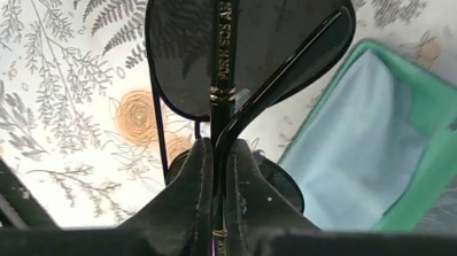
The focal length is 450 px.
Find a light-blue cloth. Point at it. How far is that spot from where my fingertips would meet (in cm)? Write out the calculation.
Where the fingertips would meet: pixel (218, 152), depth ≈ 14.9 cm
Light-blue cloth: pixel (353, 160), depth ≈ 25.6 cm
Forward = object depth - fingertip depth = 25.6 - 14.9 = 10.7 cm
Right of the fingertips ≈ 7.5 cm
Down from the fingertips ≈ 1.9 cm
Total distance = √(forward² + right² + down²) = √(10.7² + 7.5² + 1.9²) = 13.2 cm
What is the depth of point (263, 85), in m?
0.12
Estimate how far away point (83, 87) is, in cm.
33.7
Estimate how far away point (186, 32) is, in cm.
11.7
